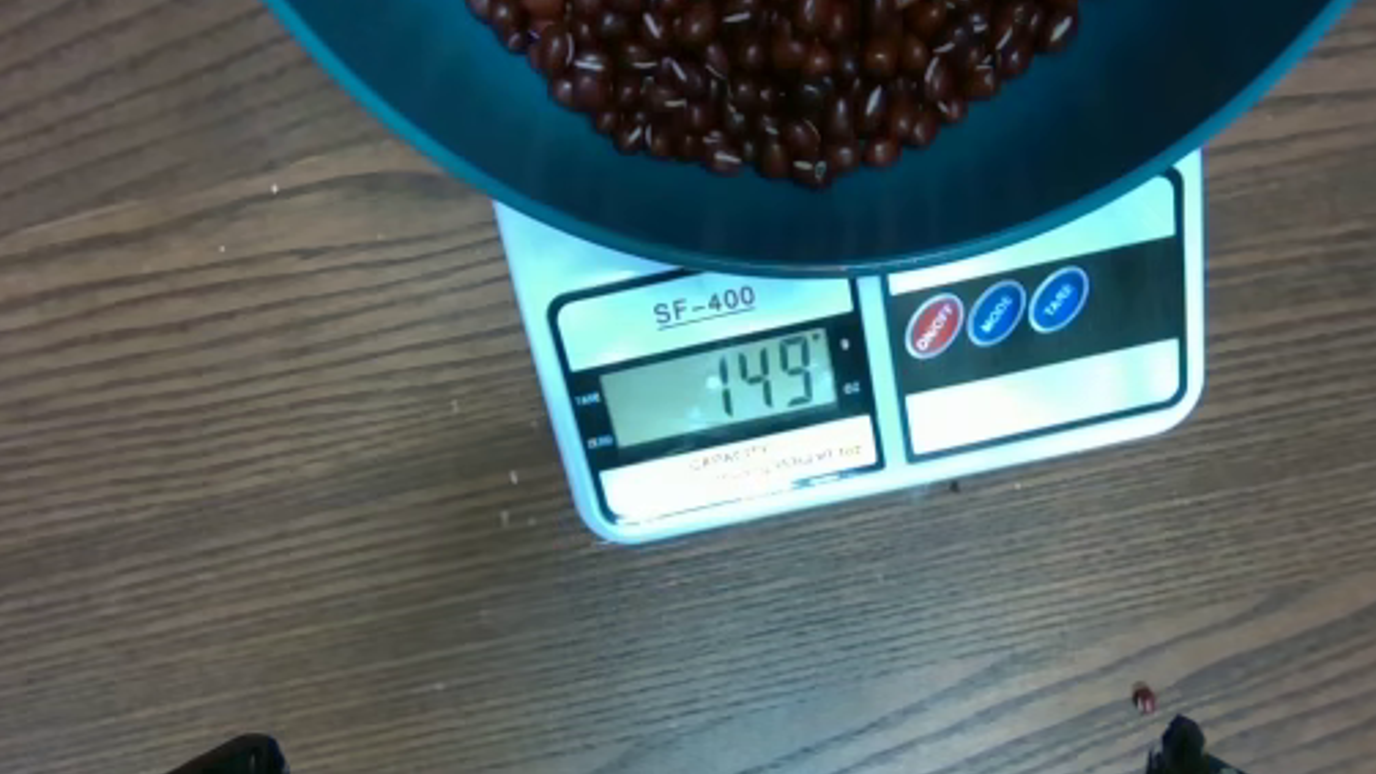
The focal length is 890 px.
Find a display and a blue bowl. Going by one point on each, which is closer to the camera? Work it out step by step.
Display: at (761, 378), depth ~ 20.5 cm
Blue bowl: at (1185, 45), depth ~ 13.3 cm
Comparison: 13.3 < 20.5
Closer to the camera: blue bowl
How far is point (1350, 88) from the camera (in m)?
0.21
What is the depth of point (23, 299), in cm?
21.3
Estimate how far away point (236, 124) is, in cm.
20.5
